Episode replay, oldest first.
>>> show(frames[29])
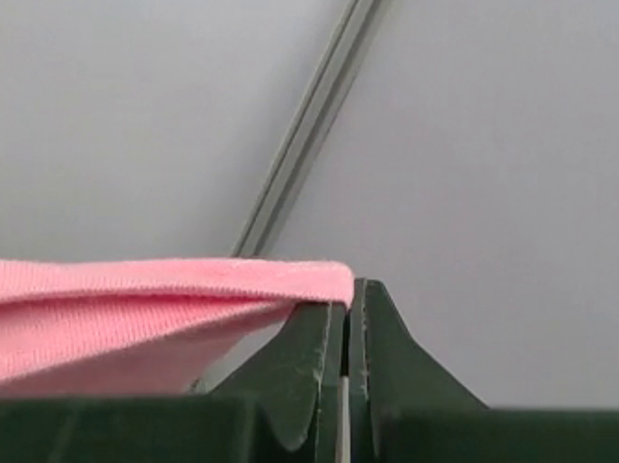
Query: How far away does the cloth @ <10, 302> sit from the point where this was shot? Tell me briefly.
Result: 13cm, roughly.
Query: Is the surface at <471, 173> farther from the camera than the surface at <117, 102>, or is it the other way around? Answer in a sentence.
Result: The surface at <117, 102> is further away.
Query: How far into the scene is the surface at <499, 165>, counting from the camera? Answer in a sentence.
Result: The surface at <499, 165> sits about 54cm away.
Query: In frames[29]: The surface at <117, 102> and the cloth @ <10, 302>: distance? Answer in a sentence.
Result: It's about 66cm.
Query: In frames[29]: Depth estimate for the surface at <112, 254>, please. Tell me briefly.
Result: Maybe 87cm.
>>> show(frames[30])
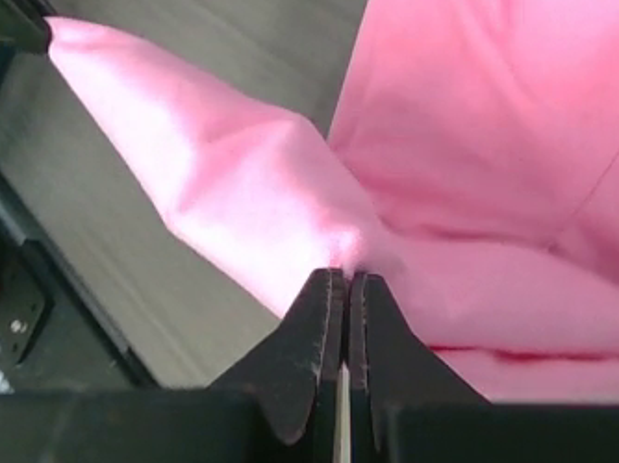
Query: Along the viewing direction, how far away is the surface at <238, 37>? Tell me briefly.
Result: About 47cm from the camera.
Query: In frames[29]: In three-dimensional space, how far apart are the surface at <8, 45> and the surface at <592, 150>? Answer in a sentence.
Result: I'd say 54cm.
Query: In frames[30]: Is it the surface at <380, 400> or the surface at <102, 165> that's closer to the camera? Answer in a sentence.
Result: The surface at <380, 400> is the nearer one.
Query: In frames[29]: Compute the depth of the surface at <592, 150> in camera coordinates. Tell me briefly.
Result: Approximately 46cm.
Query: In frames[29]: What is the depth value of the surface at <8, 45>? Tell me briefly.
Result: Around 69cm.
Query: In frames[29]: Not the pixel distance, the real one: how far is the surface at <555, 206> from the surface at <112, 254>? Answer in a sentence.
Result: I'd say 55cm.
